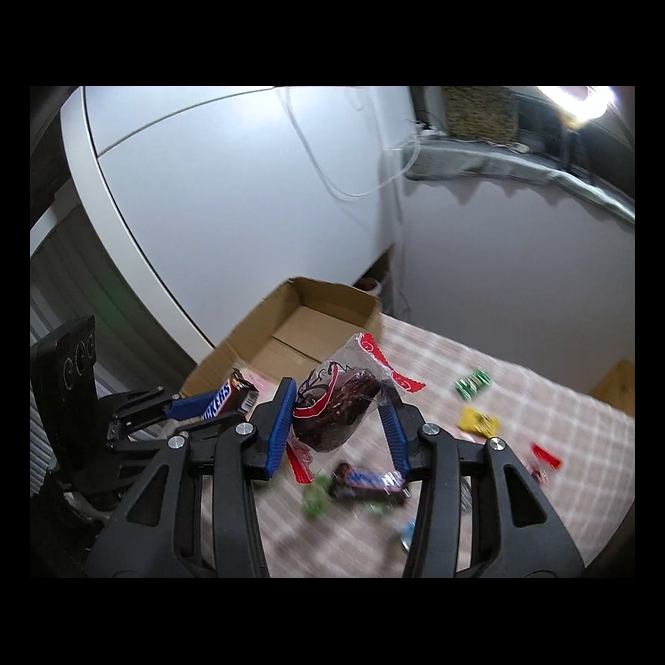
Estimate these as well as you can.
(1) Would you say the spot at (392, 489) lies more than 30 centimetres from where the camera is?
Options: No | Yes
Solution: No
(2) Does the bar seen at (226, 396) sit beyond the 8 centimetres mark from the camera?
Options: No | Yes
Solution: Yes
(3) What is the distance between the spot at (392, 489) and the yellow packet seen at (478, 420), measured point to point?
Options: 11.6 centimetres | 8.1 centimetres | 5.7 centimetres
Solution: 11.6 centimetres
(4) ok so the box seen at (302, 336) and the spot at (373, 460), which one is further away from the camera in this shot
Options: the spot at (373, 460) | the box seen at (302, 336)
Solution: the box seen at (302, 336)
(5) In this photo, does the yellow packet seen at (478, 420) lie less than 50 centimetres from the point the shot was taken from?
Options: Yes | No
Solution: Yes
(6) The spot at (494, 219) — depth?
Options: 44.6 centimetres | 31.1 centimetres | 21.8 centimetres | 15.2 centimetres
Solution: 44.6 centimetres
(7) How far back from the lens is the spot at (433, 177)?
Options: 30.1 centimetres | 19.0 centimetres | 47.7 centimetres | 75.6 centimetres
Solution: 47.7 centimetres
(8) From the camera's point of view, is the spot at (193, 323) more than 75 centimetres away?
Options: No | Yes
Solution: No
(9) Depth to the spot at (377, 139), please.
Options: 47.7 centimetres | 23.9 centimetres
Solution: 47.7 centimetres
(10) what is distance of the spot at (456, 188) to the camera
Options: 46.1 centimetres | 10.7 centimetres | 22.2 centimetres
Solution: 46.1 centimetres
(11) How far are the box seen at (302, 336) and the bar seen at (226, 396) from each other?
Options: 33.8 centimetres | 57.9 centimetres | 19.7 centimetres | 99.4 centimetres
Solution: 19.7 centimetres
